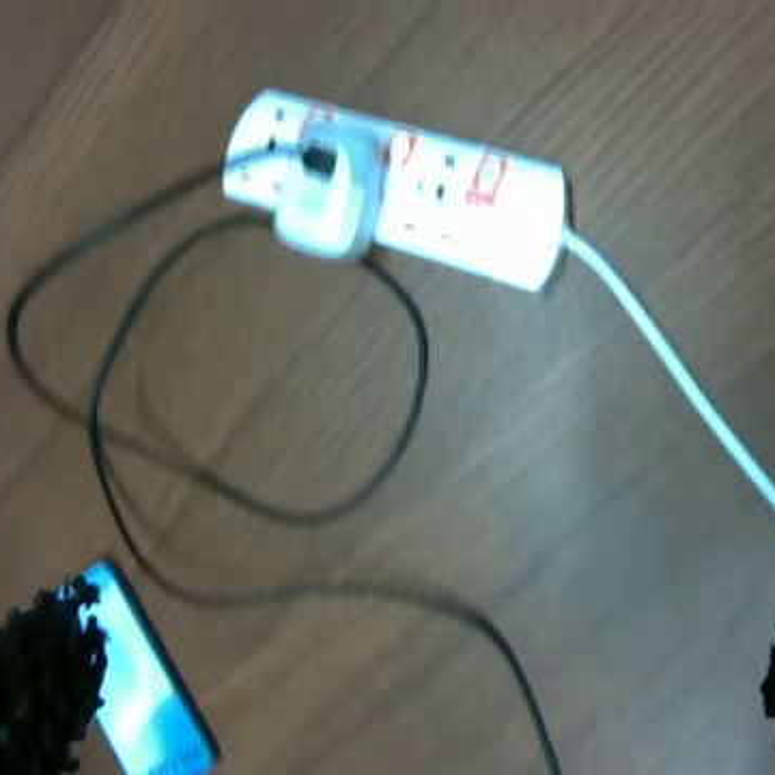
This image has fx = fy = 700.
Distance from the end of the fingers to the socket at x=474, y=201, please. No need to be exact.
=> 31 cm.
